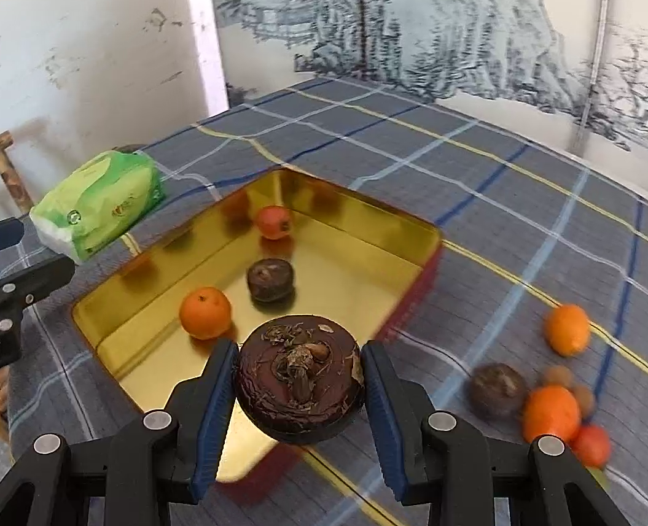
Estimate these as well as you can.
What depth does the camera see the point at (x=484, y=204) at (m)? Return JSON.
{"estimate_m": 0.393}
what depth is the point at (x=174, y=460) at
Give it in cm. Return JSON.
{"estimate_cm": 6.6}
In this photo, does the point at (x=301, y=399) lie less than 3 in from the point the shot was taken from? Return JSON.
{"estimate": false}
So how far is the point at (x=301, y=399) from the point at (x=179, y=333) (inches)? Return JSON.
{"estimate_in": 8.0}
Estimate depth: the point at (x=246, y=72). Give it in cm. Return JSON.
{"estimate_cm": 98.5}
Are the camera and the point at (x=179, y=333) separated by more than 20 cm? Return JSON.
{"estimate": true}
